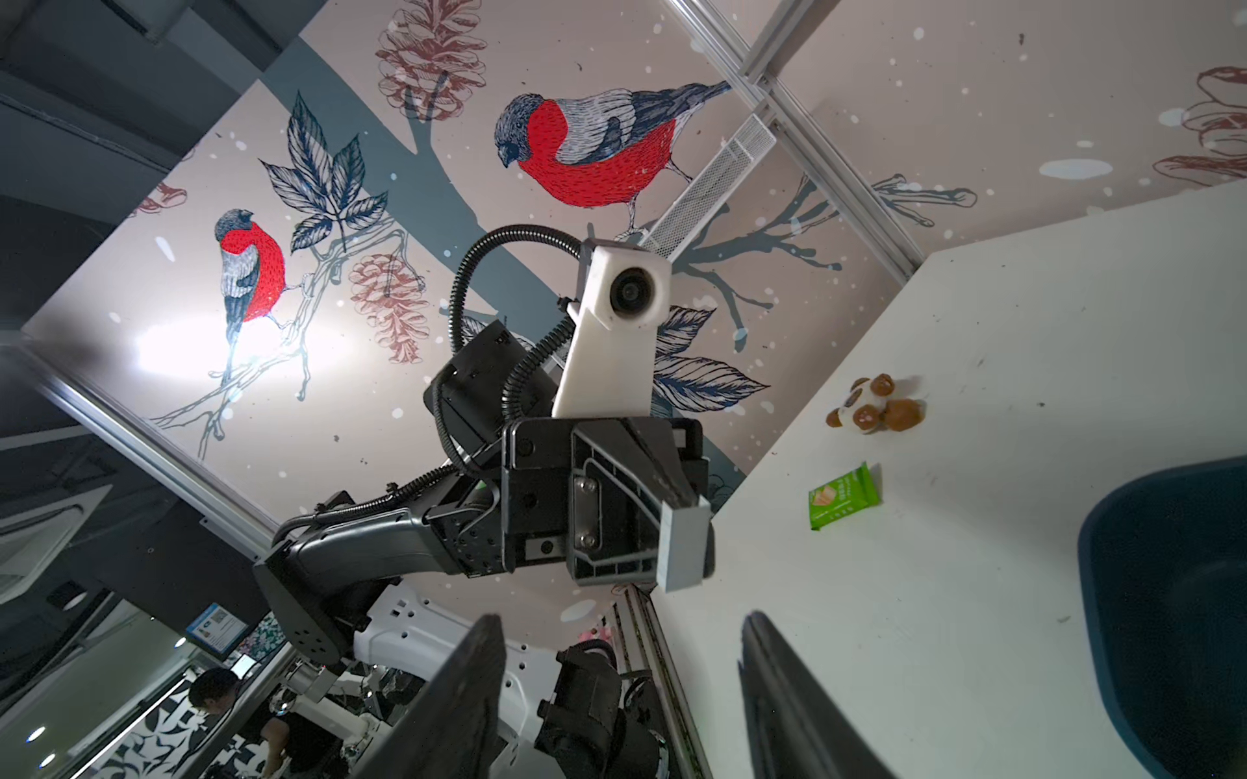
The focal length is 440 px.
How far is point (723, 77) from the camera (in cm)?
73.1
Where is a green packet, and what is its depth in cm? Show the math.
Position in the image: (844, 498)
Opposite edges: (809, 509), (873, 482)
Span in the image = sqrt((873 - 809)^2 + (509 - 482)^2) = 69 px
Physical span: about 7.5 cm
Depth = focal length * physical span / span in the image = 440 * 7.5 / 69 = 47.8 cm
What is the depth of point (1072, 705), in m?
0.26
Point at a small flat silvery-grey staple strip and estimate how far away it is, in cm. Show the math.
Position in the image: (685, 544)
Opposite edges: (680, 589), (685, 507)
Span in the image = sqrt((685 - 680)^2 + (589 - 507)^2) = 82 px
Physical span: about 2.4 cm
Depth = focal length * physical span / span in the image = 440 * 2.4 / 82 = 12.9 cm
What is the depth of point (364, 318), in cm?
68.5
